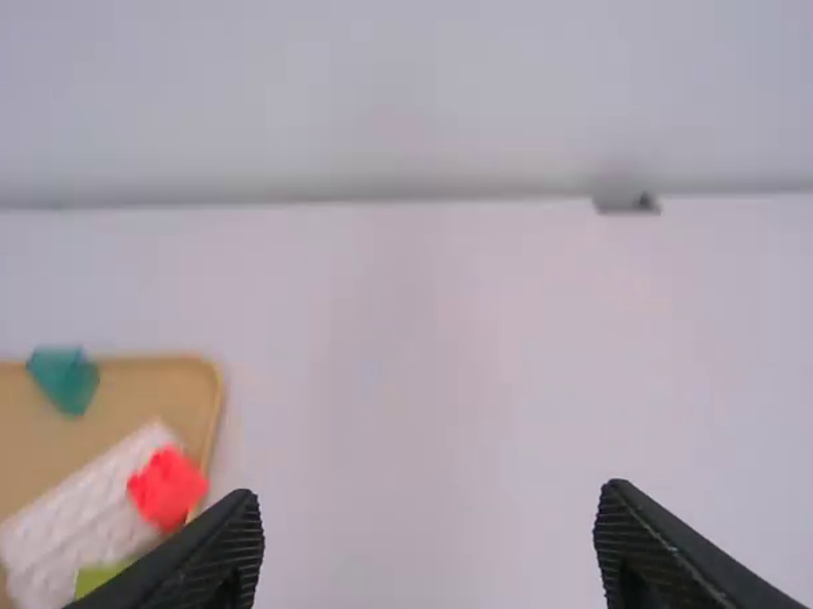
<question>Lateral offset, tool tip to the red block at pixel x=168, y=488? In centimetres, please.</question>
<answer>14.0 left</answer>
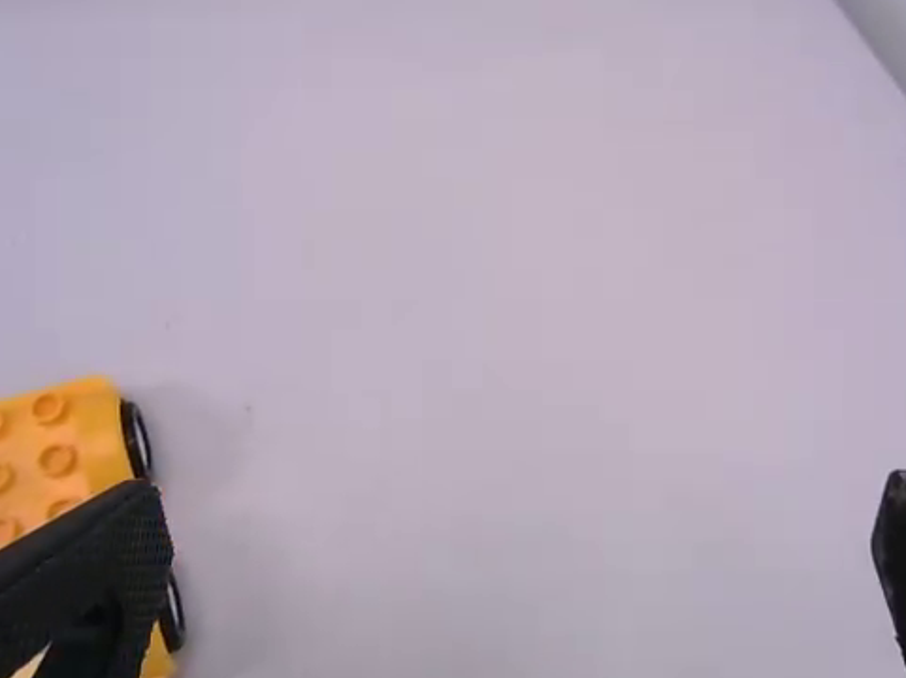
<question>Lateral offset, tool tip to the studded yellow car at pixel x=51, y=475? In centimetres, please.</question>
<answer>13.2 left</answer>
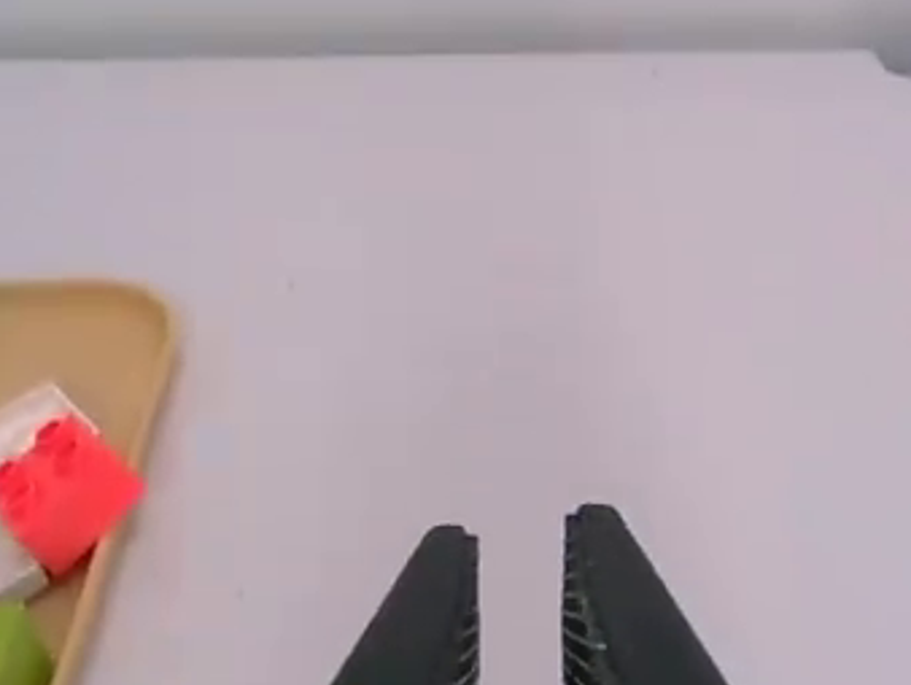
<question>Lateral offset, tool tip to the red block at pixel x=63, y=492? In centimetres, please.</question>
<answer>12.6 left</answer>
